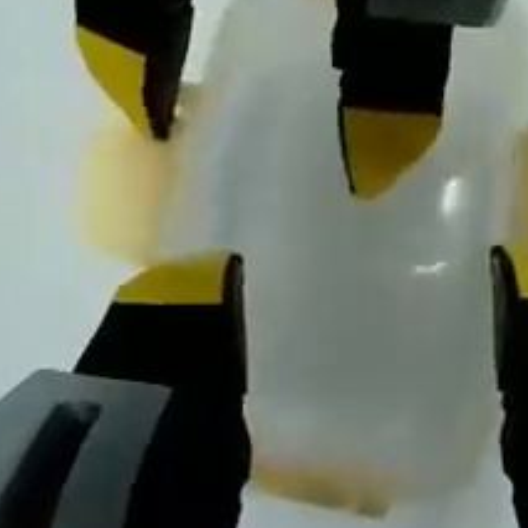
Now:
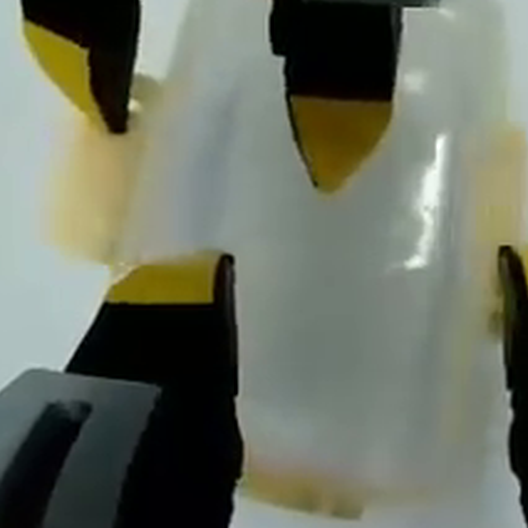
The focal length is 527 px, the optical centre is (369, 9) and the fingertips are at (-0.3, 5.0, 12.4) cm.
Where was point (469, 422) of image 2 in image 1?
[484, 421]
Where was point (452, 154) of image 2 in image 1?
[478, 162]
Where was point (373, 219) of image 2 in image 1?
[403, 224]
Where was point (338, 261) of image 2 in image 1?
[366, 264]
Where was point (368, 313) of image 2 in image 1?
[394, 315]
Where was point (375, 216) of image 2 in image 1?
[406, 222]
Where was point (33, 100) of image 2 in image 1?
[66, 102]
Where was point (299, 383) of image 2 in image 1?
[319, 383]
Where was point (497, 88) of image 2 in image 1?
[523, 98]
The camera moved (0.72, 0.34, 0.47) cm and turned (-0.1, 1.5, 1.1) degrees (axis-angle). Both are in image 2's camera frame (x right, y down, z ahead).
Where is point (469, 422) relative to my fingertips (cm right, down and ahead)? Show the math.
Same point in image 1: (484, 421)
Lens distortion: too large to triangulate
Depth ≈ 15.7 cm
Right of the camera ≈ 3.9 cm
Down from the camera ≈ 16.2 cm
Offset = (right, down, depth) - fingertips = (3.9, 16.2, 15.7) - (-0.3, 5.0, 12.4) = (4.2, 11.2, 3.3) cm
Between the fingers? no
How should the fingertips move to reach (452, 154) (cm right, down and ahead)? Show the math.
Same point in image 1: (478, 162)
Lens distortion: too large to triangulate
Depth ≈ 21.6 cm
Right of the camera ≈ 3.5 cm
Down from the camera ≈ 6.2 cm
Offset = (right, down, depth) - fingertips = (3.5, 6.2, 21.6) - (-0.3, 5.0, 12.4) = (3.8, 1.2, 9.2) cm
Between the fingers? no
